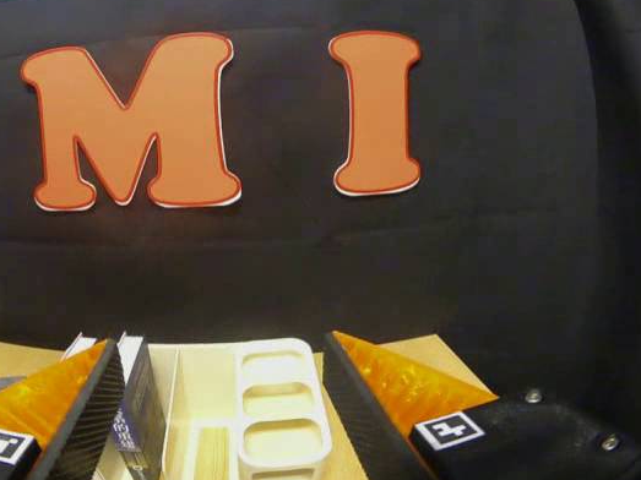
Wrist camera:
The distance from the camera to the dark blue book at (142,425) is 0.390 metres.
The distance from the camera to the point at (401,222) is 0.699 metres.
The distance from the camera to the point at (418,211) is 0.697 metres.
